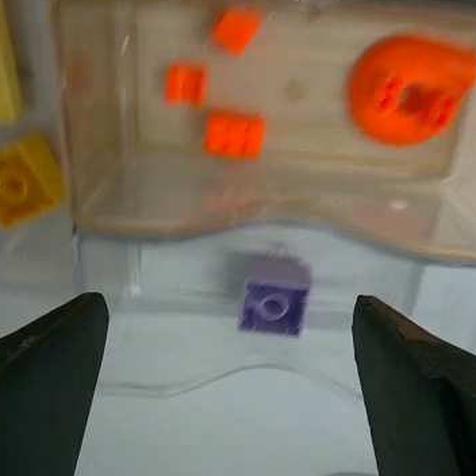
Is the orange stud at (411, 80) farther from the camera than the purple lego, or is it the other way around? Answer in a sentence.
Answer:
Ranking the orange stud at (411, 80) and the purple lego by depth, the farther comes out as the purple lego.
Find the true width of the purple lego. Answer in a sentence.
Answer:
To fit around the purple lego, the fingers should spread 3.0 centimeters.
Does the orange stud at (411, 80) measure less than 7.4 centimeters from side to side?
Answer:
yep
